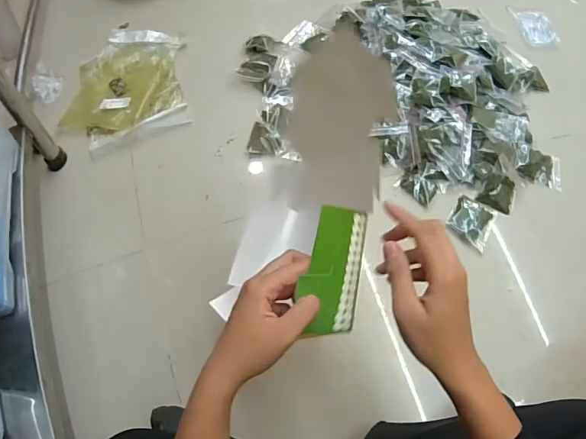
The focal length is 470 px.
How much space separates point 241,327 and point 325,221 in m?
0.109

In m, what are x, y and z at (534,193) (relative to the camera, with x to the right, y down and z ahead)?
(0.401, -0.052, 0.711)

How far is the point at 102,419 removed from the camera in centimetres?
57.9

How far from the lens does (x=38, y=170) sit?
0.774m

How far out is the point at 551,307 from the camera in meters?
0.650

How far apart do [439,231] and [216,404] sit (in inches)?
8.99

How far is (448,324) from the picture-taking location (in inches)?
13.27

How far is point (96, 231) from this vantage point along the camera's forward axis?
0.728 meters

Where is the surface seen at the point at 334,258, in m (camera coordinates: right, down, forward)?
(0.035, 0.032, 0.392)

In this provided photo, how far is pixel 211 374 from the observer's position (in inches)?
14.08

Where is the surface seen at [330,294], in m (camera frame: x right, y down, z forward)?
(0.032, 0.063, 0.393)

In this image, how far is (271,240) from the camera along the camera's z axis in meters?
0.571

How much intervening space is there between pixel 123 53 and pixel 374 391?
0.792m

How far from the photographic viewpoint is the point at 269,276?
1.261ft

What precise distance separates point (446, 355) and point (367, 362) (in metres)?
0.318

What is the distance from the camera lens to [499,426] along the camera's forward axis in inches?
12.69
